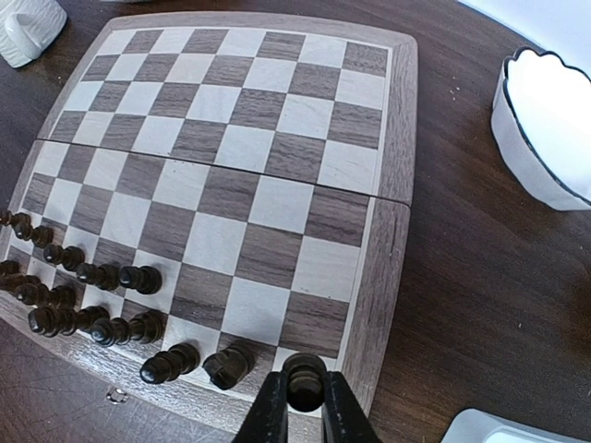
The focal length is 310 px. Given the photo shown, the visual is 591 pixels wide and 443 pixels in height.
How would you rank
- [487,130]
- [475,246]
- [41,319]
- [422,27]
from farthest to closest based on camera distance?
[422,27], [487,130], [475,246], [41,319]

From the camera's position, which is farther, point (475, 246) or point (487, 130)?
point (487, 130)

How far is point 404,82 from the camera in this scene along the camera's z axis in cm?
19.1

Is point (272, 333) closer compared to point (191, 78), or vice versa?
point (272, 333)

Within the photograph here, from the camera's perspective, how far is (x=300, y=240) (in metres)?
0.163

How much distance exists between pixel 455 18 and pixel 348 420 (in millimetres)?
347

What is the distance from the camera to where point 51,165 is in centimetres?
18.2

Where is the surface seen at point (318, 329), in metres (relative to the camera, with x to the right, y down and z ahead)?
(0.009, 0.055, 0.151)

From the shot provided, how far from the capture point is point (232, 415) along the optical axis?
0.458ft

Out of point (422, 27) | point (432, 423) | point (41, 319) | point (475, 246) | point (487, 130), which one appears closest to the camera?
point (41, 319)

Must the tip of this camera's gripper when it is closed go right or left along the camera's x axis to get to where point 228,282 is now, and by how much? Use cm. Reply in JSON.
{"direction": "left", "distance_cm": 3.9}

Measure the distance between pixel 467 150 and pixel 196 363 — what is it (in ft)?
0.735

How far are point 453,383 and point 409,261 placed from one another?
85 millimetres

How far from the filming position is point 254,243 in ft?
0.536

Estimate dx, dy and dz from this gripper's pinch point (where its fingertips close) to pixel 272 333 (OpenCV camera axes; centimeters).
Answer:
(-1.5, 0.3, 5.9)

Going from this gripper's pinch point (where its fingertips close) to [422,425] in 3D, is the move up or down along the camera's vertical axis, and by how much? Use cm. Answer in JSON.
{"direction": "down", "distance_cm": 7.3}

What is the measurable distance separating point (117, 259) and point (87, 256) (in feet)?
0.082

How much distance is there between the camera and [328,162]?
0.573 feet

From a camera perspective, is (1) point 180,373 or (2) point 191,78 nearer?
(1) point 180,373

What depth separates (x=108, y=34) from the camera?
22.0 centimetres

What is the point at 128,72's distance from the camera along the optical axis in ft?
0.664

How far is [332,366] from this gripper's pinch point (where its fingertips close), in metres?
0.058

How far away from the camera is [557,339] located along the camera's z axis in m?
0.164

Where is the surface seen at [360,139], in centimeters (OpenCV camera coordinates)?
(3.6, -4.7, 17.9)

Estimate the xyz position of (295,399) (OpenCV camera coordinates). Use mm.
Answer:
(-1, 50, 78)

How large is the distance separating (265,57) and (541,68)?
0.227 meters

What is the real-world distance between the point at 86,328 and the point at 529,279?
282 millimetres
